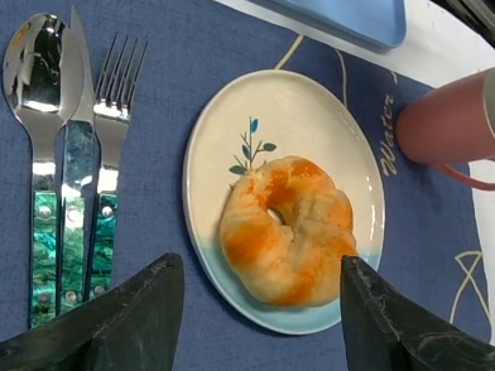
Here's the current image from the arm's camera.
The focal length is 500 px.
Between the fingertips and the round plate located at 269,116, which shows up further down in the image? The fingertips
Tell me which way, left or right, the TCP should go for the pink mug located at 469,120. Right
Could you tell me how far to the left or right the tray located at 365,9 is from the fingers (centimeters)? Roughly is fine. 9 cm right
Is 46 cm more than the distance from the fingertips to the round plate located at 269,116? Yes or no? Yes
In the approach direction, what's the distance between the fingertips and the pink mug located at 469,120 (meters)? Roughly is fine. 0.26 m
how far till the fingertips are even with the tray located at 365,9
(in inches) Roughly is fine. 16 in
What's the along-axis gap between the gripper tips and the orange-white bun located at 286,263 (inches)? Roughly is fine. 4 in
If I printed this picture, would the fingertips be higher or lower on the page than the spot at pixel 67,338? Higher
